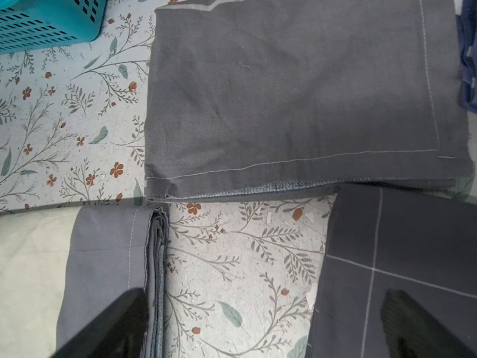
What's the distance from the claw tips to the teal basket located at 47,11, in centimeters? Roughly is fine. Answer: 37
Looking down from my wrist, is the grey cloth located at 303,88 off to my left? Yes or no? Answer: no
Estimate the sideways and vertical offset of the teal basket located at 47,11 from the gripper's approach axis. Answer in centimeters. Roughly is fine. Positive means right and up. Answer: (-24, 9)
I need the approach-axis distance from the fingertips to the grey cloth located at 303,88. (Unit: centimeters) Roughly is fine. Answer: 18
